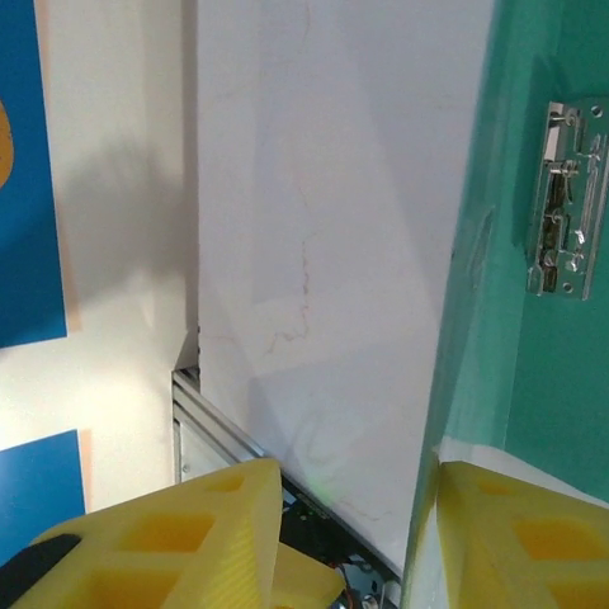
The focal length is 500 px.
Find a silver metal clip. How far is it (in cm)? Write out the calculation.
Location: (581, 127)
Opposite edges: (554, 293), (587, 98)
Apparent size = sqrt((587 - 554)**2 + (293 - 98)**2) = 198 px
Real size ~ 10.1 cm
Distance = focal length * real size / apparent size = 500 * 10.1 / 198 = 25.5 cm
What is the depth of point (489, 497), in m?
0.075
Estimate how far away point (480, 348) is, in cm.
27.6
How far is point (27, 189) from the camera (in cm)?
50.8
